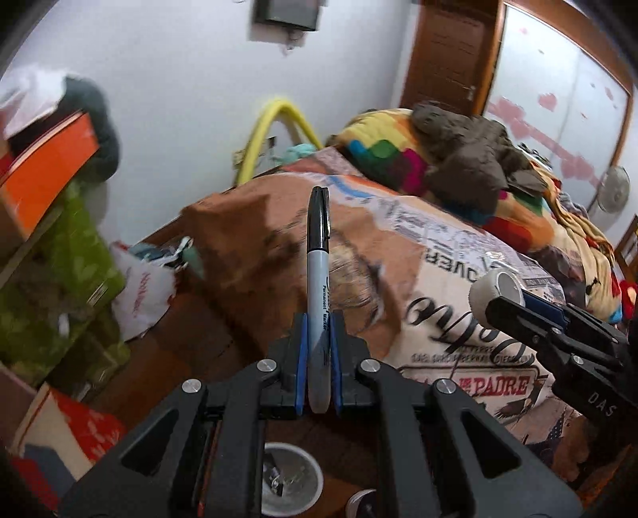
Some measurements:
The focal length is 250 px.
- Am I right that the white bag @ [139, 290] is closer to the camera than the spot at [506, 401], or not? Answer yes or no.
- No
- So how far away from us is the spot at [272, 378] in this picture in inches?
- 2.9 inches
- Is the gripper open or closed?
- Closed around a marker.
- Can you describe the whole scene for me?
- A black gripper holds a grey marker with a black cap upright in a cluttered room. Behind it is a surface draped with a printed brown and cream cloth, with a pile of colourful blankets and dark fabric on top. Bags and boxes are heaped on the left, and a wooden door and white panels with pink hearts are at the back.
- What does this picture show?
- It shows a gripper holding a marker in a messy room with a printed cloth, piled blankets and assorted bags.
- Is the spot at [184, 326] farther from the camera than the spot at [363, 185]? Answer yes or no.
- Yes
